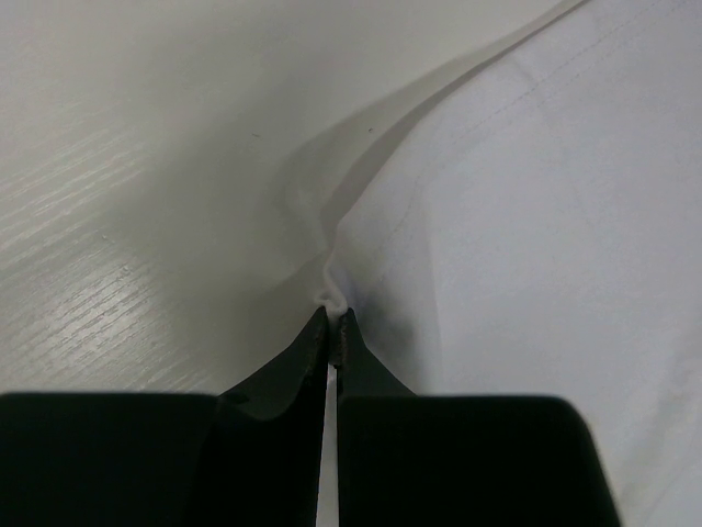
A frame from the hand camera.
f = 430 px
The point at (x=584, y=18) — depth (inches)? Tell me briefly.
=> Its depth is about 6.1 inches.
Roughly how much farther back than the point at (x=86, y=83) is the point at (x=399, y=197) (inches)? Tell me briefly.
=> Looks like 1.2 inches.
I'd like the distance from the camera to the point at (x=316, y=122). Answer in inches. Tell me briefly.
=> The camera is 5.4 inches from the point at (x=316, y=122).
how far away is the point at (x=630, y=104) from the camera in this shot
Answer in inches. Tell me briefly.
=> The camera is 6.6 inches from the point at (x=630, y=104).
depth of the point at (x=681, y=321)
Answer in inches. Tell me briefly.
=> Somewhere near 7.9 inches.
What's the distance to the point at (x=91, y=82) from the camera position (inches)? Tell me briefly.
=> Depth: 4.7 inches.
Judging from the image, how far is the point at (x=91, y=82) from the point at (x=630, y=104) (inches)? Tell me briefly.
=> They're about 7.5 inches apart.
